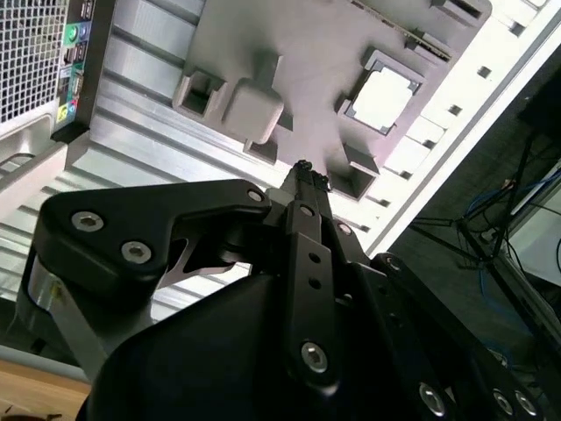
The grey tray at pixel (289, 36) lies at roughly 30 cm from the camera.
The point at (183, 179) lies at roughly 39 cm from the camera.
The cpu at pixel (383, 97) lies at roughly 31 cm from the camera.
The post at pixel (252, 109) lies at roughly 20 cm from the camera.
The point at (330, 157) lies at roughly 36 cm from the camera.
